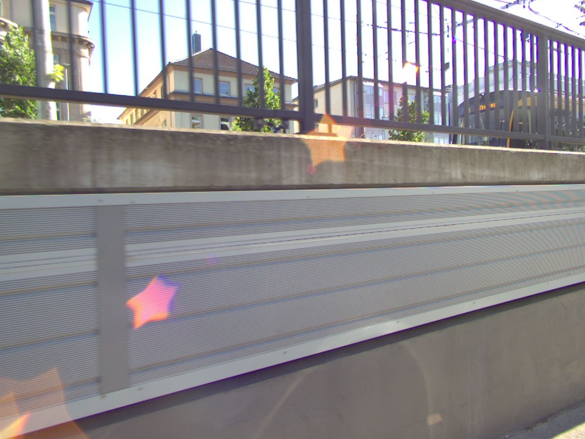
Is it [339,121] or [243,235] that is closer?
[243,235]

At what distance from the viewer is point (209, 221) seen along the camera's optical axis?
172 centimetres

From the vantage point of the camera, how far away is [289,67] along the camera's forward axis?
217cm

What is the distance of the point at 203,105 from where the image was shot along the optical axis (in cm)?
190

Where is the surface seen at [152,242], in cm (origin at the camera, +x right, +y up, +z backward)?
(-52, -8, -152)

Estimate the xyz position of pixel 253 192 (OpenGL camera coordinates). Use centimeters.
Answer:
(-18, 12, -193)

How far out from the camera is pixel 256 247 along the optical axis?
6.10 feet

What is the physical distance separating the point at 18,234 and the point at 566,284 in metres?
3.87

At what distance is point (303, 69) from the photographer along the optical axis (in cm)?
220

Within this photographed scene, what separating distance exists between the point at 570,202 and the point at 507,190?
0.92 meters

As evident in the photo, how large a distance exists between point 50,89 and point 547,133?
3824mm

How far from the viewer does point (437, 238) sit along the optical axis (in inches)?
101

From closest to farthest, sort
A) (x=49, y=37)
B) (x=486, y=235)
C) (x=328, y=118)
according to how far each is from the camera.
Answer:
(x=49, y=37)
(x=328, y=118)
(x=486, y=235)

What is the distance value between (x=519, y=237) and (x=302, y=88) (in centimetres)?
194

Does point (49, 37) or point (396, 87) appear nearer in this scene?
point (49, 37)

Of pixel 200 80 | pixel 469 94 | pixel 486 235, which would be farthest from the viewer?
pixel 469 94

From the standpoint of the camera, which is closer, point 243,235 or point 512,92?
point 243,235

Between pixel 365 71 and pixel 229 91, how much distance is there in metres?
0.89

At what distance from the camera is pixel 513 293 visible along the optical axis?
3036 millimetres

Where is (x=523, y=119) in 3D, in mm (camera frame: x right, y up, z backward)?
(1842, 769, -3489)

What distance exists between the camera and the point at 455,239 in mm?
2661

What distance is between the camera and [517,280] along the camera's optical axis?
3.07 meters

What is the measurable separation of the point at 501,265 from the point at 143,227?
2437 millimetres
